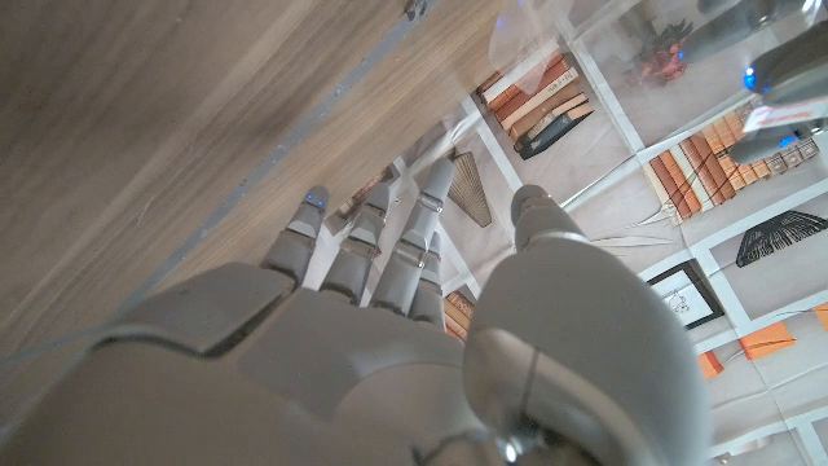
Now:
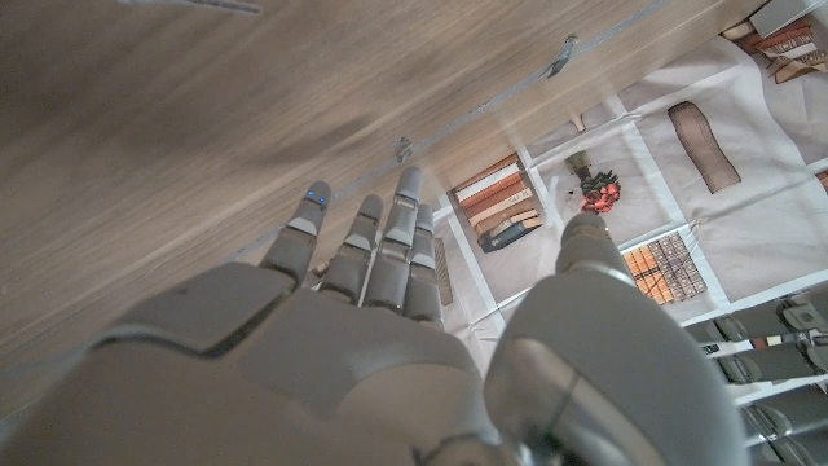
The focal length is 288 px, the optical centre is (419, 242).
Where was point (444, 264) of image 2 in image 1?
[477, 181]
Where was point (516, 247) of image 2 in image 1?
[561, 146]
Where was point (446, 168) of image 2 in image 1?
[471, 49]
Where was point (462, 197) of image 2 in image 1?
[490, 97]
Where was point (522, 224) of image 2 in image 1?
[566, 116]
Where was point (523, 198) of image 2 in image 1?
[566, 82]
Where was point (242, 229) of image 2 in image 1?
[234, 148]
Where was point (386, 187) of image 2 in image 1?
[399, 79]
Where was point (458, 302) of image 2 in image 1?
[498, 220]
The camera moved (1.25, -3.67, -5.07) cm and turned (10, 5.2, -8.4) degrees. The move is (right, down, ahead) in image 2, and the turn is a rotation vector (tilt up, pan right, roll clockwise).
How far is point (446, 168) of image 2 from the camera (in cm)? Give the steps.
Same point in image 1: (471, 49)
Lens distortion: small, but non-square pixels can throw off triangulation
Depth by eye ≈ 41.2 cm
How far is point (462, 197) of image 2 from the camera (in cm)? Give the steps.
Same point in image 1: (490, 97)
Lens distortion: small, but non-square pixels can throw off triangulation
Depth by eye ≈ 56.3 cm
